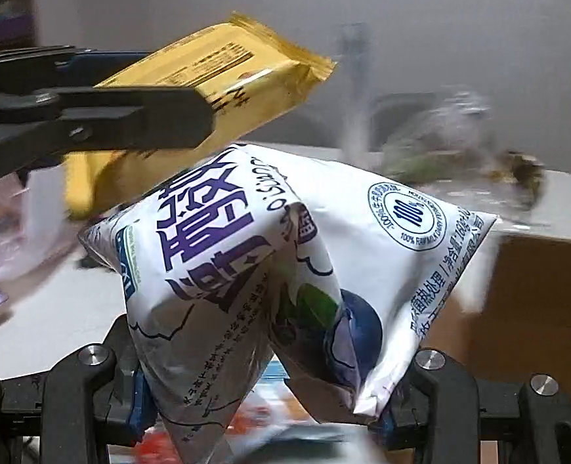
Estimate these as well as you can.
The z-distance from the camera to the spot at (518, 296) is 23.7 cm.
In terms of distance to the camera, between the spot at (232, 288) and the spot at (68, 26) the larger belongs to the spot at (68, 26).
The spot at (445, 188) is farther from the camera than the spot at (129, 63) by 45.1 cm.
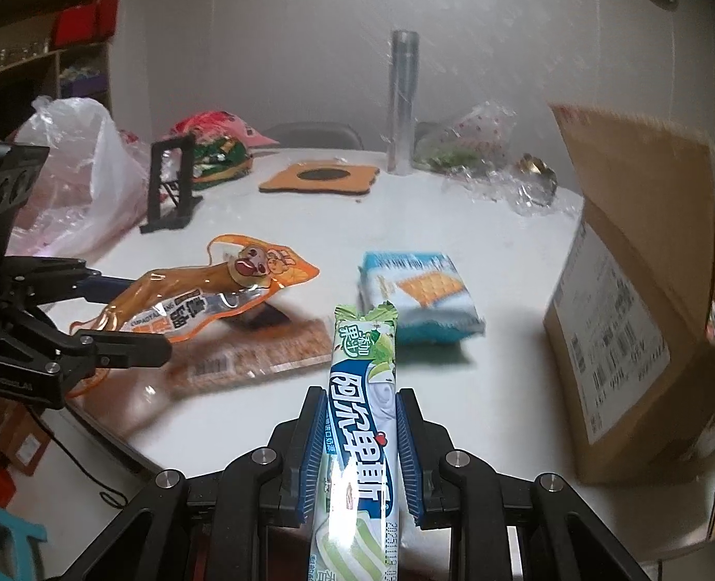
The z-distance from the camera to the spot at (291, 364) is 19.0 cm.
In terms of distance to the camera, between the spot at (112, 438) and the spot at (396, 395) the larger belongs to the spot at (112, 438).
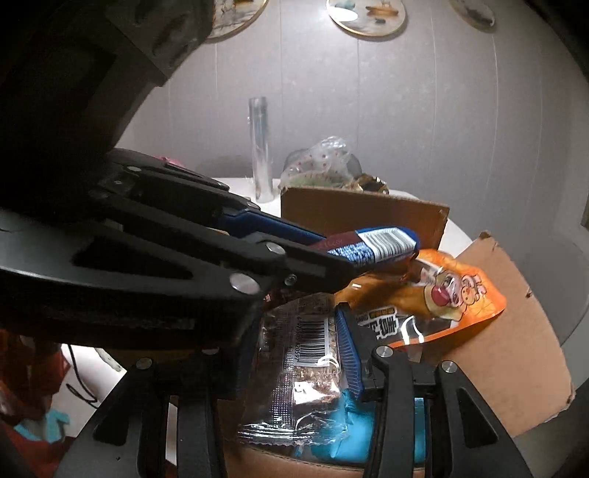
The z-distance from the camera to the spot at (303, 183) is 60.2 cm.
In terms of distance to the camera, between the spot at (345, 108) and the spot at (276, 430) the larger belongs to the spot at (345, 108).
